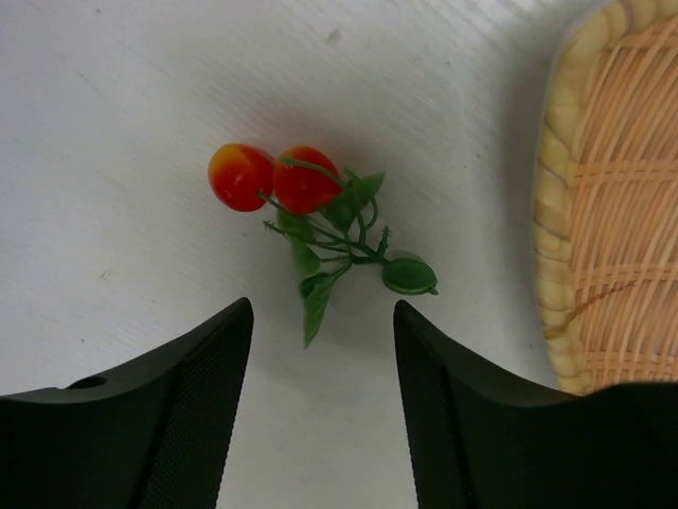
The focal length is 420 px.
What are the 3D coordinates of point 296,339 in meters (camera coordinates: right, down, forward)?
(-0.021, 0.038, 0.202)

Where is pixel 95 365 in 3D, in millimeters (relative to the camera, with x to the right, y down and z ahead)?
(-136, 58, 229)

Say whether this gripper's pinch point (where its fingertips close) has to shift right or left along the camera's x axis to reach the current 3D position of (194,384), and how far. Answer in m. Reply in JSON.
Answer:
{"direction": "left", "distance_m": 0.025}

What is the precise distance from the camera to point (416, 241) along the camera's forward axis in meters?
0.168

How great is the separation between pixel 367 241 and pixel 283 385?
0.097m

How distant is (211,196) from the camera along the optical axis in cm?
16.9

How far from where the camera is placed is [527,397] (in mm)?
66

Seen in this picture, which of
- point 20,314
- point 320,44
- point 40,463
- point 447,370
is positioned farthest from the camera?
point 20,314

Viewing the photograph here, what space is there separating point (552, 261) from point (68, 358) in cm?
24.6

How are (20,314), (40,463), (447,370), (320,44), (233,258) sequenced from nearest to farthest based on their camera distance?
(40,463), (447,370), (320,44), (233,258), (20,314)

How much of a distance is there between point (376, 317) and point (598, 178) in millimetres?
103

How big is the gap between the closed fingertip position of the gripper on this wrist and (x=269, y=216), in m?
0.046

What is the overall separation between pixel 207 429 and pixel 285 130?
10.4 centimetres

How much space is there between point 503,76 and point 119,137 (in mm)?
143

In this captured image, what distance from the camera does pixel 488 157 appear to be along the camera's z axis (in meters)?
0.148

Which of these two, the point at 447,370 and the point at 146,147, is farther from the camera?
the point at 146,147

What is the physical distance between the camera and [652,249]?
14.4 cm

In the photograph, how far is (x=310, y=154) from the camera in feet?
0.471

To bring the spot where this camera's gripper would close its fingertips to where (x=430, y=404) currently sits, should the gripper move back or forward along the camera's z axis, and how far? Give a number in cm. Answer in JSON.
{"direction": "back", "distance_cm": 6.0}

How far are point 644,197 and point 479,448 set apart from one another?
0.116m

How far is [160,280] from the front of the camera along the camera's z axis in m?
0.194

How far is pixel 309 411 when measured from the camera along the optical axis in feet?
0.745

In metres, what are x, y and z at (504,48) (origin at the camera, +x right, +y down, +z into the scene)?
(0.052, -0.067, 0.130)

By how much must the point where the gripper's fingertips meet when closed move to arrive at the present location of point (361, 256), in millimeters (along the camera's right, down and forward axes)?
(16, -19, 24)

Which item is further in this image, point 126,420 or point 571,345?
point 571,345

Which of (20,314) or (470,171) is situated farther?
(20,314)

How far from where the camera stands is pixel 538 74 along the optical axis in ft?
0.436
